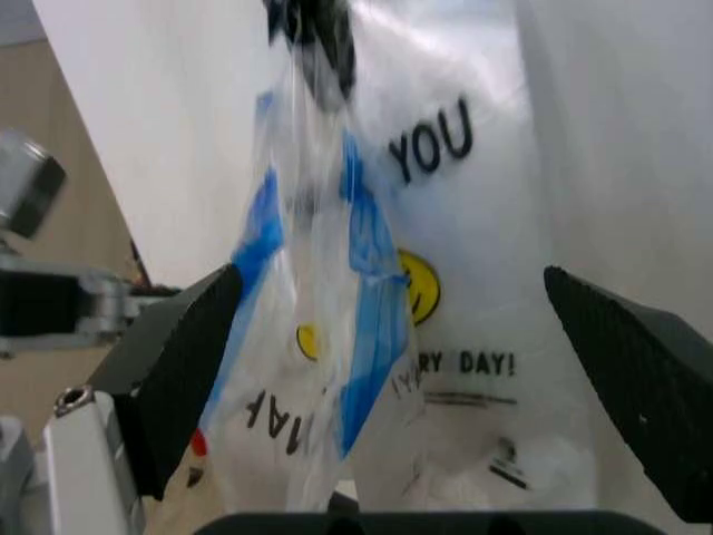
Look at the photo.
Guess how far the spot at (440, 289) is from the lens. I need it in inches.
approximately 12.2 in

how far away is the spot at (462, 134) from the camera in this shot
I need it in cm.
approximately 25.2 cm

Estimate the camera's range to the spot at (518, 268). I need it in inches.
approximately 10.0 in

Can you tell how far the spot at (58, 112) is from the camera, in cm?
approximately 189.6 cm

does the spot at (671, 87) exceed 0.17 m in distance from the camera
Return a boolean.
true

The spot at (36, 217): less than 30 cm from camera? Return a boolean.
true

